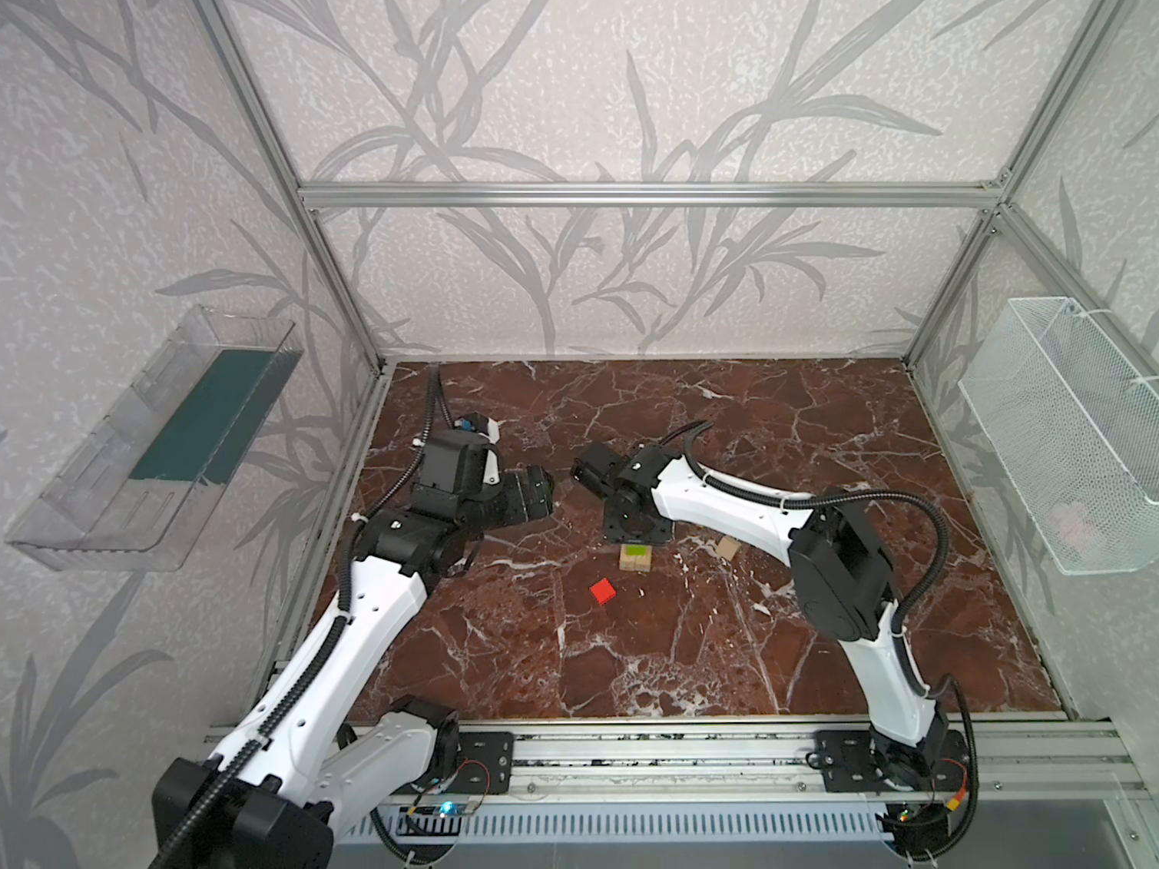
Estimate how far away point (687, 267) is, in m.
1.113
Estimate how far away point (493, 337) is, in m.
1.246
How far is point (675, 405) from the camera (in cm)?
116.2
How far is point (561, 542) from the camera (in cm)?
96.5
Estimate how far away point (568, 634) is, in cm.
86.7
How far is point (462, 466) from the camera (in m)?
0.589
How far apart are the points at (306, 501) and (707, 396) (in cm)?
79.2
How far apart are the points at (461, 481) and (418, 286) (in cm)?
67.5
